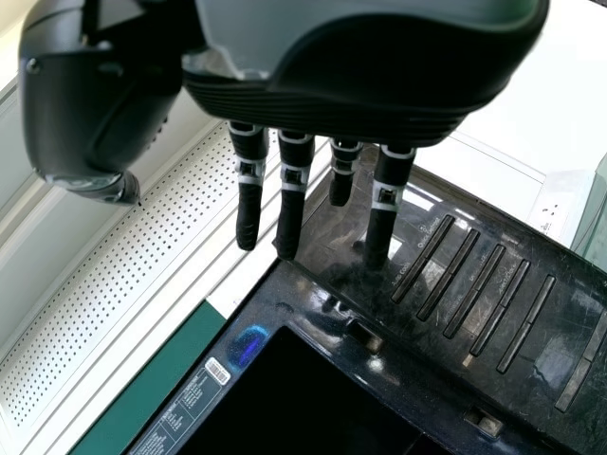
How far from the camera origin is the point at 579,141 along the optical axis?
2.243 ft

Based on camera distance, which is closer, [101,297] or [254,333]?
[254,333]

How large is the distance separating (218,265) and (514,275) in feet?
2.219

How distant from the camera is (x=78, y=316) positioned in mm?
710

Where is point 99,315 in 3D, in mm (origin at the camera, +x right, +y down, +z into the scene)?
(-524, 265, 707)

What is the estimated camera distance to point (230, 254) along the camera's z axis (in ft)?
2.521

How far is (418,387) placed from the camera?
0.632ft

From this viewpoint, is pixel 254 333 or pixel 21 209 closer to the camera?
pixel 254 333

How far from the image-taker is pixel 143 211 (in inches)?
35.05

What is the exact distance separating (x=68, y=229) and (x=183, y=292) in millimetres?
362

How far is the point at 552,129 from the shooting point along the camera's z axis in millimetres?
726

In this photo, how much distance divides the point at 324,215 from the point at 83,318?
2.602 ft

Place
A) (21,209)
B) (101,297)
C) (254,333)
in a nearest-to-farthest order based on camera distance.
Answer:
(254,333) → (21,209) → (101,297)

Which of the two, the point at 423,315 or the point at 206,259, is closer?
the point at 423,315

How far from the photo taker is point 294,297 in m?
0.241

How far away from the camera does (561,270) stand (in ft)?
0.551

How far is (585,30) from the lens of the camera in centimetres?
81.9

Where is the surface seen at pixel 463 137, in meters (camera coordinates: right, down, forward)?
(0.364, -0.168, 0.809)

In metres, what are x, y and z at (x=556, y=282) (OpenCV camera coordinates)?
(0.137, 0.044, 0.166)

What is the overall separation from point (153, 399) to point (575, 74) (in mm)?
1311

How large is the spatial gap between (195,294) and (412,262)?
63.5cm

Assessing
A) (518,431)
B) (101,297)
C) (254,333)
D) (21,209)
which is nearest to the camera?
(518,431)

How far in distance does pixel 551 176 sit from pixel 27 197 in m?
1.206
